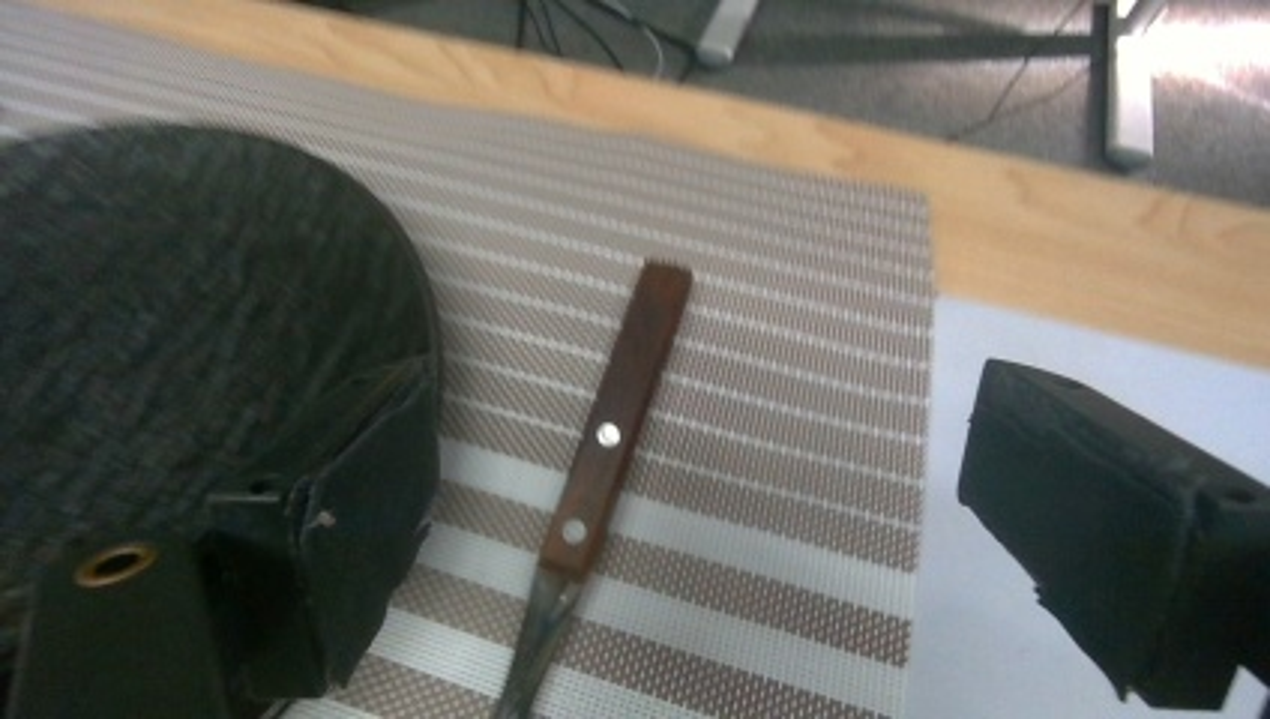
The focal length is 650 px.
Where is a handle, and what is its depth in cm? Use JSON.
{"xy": [654, 310], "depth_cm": 19.5}
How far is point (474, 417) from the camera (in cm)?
18.6
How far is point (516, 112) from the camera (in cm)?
27.6
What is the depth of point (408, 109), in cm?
27.3
